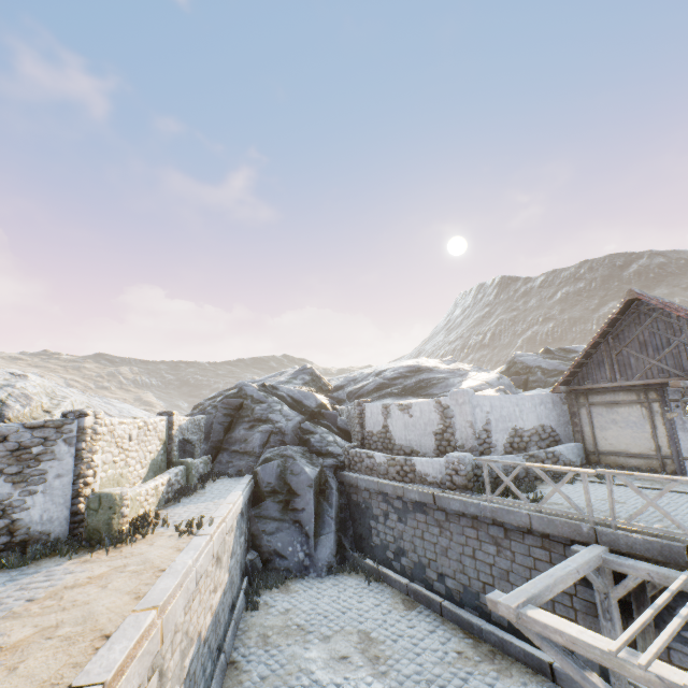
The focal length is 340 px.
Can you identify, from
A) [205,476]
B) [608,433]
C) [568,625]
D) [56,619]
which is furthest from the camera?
[205,476]

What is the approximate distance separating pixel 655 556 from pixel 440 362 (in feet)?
85.4

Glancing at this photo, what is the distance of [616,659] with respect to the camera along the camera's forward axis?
409 centimetres

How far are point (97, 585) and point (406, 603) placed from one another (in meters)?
8.79

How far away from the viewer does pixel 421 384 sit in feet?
88.7

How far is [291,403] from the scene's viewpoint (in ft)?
63.1

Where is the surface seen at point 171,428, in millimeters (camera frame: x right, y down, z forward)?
(-7300, 3570, 14555)

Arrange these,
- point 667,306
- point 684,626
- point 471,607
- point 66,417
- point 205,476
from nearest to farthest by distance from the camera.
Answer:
point 684,626 → point 66,417 → point 471,607 → point 667,306 → point 205,476

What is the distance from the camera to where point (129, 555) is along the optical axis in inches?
292

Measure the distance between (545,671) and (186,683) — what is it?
7.46m

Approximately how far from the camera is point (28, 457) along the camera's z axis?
800cm

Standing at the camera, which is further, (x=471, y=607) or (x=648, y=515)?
(x=471, y=607)

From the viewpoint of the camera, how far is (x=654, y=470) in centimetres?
1119

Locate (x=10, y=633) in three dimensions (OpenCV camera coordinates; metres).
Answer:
(-4.68, 4.06, 4.82)

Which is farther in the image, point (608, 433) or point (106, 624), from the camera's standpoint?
point (608, 433)

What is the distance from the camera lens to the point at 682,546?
6180mm

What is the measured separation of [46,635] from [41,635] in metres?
0.08

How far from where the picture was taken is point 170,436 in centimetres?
1447

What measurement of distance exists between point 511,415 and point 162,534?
37.9 feet

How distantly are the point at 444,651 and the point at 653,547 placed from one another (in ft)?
18.0

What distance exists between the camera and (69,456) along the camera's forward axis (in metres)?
8.48

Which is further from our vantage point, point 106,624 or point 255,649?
point 255,649

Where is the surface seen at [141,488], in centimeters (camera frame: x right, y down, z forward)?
(-598, 427, 1015)
